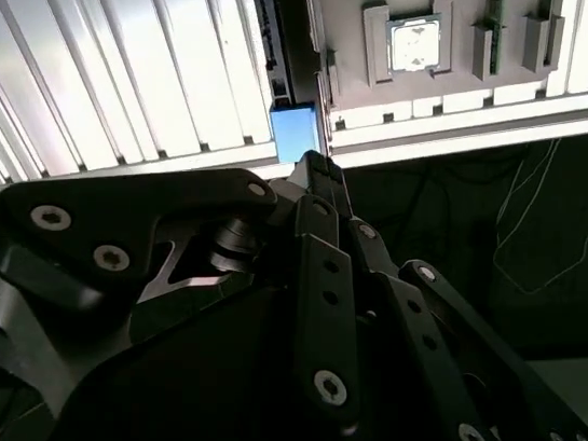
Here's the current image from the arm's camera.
<question>nearer the camera? the spot at (x=167, y=353) or the spot at (x=113, y=44)</question>
<answer>the spot at (x=167, y=353)</answer>
<question>Determine whether the spot at (x=56, y=356) or the spot at (x=378, y=219) is closer to the camera.</question>
<answer>the spot at (x=56, y=356)</answer>
<question>I want to know how far the spot at (x=539, y=290) is from the camera.</question>
<answer>1.567 meters</answer>
<question>Camera distance of the spot at (x=313, y=231)?</question>
<answer>0.112 meters</answer>
<question>Taking depth into account, what's the distance between the spot at (x=508, y=356) and the spot at (x=113, y=44)?</question>
<answer>0.342 meters</answer>
<question>i need the depth for the spot at (x=508, y=356)</question>
<answer>0.101 meters</answer>
